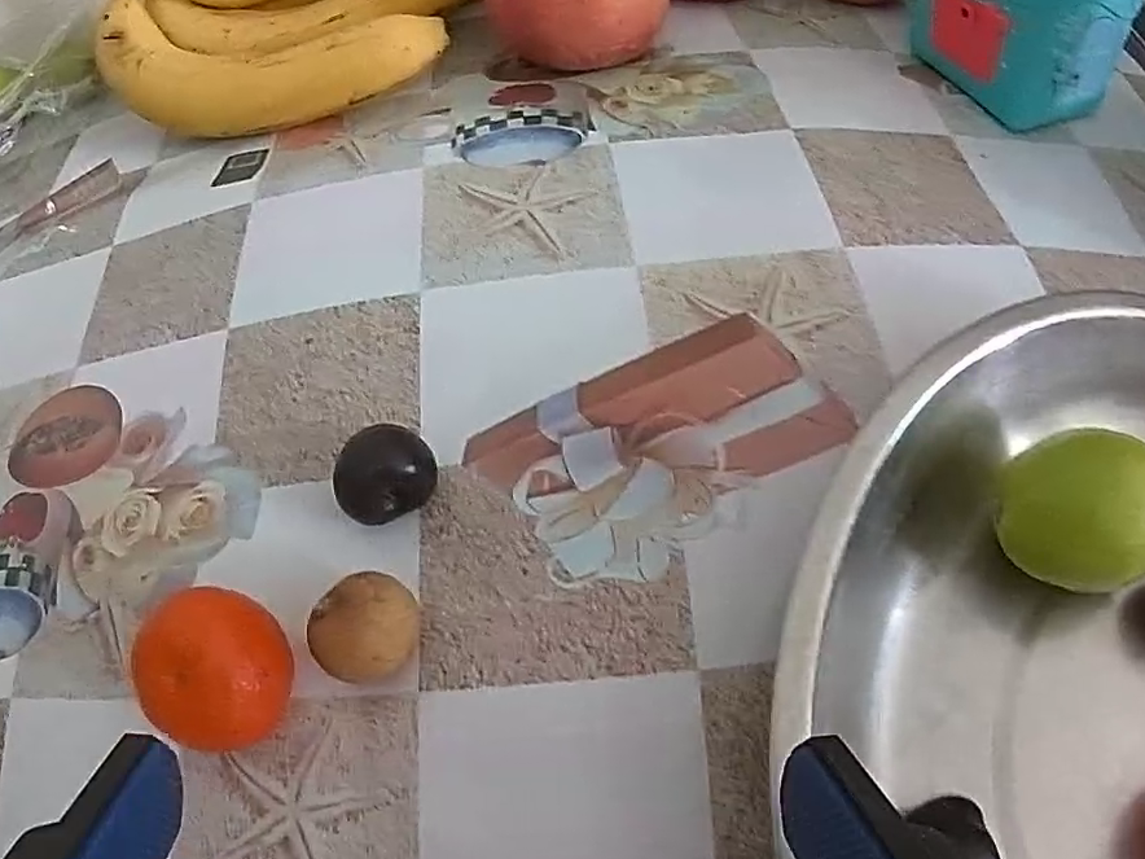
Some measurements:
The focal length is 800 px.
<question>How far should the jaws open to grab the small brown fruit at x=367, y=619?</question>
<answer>About 2.7 cm</answer>
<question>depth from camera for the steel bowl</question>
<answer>About 15.6 cm</answer>
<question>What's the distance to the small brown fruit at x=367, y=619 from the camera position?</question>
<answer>About 17.6 cm</answer>
